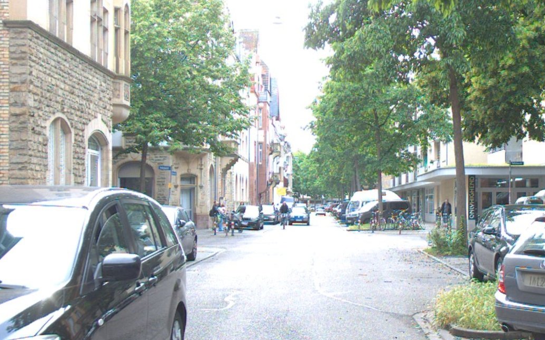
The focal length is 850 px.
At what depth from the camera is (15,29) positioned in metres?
20.6

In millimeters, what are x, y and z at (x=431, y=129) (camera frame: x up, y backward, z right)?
(2324, -50074, 9375)

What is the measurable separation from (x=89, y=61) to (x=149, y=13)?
547 inches

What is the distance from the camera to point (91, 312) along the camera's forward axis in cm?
512

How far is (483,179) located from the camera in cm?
5295

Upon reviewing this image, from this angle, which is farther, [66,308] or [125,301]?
[125,301]

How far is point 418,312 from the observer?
1169 centimetres

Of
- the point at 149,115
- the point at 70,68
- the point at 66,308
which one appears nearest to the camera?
the point at 66,308

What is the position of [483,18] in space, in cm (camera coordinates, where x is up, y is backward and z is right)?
(413, -2409, 602)

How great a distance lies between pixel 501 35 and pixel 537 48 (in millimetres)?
10513

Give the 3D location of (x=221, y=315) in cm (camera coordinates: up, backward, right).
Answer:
(-192, -1180, -70)

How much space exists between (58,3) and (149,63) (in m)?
16.0

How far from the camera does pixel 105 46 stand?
2792 cm

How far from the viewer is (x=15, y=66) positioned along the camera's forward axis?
20.6 metres

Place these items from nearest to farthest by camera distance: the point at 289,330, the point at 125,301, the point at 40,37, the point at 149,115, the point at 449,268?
the point at 125,301 → the point at 289,330 → the point at 449,268 → the point at 40,37 → the point at 149,115

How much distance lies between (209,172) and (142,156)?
35.5ft

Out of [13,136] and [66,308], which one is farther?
[13,136]

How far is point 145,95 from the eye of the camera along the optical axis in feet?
129

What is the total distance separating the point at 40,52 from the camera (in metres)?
21.3

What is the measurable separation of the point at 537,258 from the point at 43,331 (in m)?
5.03

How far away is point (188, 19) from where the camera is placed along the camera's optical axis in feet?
133

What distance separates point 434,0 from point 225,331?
18.7ft

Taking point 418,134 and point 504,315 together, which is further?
point 418,134
